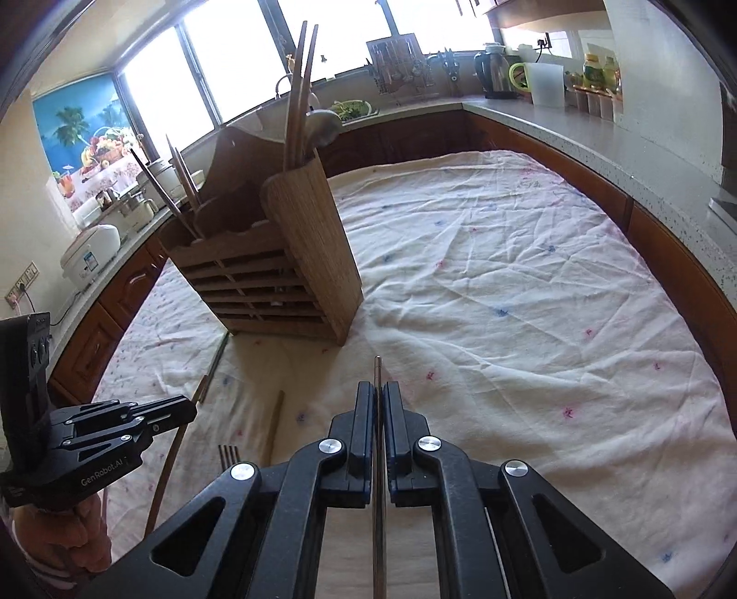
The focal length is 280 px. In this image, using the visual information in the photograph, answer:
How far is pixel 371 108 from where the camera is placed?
3.610 feet

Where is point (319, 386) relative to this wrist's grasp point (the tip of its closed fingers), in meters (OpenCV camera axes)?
(-0.043, 0.016, 0.078)

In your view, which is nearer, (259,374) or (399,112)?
(259,374)

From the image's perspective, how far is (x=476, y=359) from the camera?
7.28 inches

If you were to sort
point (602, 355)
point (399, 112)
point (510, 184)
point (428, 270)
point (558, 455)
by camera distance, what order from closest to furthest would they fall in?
point (558, 455) < point (602, 355) < point (428, 270) < point (510, 184) < point (399, 112)

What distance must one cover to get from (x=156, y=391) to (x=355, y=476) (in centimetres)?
31.2

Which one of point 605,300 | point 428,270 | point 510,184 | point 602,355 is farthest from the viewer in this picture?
point 510,184

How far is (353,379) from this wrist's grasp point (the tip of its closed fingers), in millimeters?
77

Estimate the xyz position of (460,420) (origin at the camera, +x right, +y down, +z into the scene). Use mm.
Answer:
(53, 64, 160)

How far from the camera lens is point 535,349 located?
0.174 meters

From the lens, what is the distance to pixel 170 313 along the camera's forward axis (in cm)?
36.9

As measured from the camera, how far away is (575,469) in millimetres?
113

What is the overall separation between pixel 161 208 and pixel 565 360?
1.917 metres

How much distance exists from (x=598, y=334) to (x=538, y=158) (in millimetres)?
500

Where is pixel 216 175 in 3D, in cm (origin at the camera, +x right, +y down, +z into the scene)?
(-14.3, -12.7, 20.4)

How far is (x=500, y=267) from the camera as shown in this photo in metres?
0.238

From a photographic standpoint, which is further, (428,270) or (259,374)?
(428,270)

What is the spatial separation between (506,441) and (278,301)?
19.0cm

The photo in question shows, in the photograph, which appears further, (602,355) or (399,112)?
(399,112)

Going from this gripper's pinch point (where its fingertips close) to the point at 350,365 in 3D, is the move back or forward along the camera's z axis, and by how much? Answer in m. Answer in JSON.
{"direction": "forward", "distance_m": 0.084}

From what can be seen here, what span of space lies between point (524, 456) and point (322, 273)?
0.178 m

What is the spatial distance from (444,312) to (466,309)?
18mm

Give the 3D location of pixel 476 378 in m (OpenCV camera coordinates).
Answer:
(0.067, 0.040, 0.175)

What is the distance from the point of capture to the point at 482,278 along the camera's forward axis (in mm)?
235

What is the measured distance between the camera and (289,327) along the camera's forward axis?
0.771 feet

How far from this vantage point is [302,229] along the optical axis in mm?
172

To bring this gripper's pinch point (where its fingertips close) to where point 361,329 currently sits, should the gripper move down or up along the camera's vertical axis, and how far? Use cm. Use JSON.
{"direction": "up", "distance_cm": 2.6}
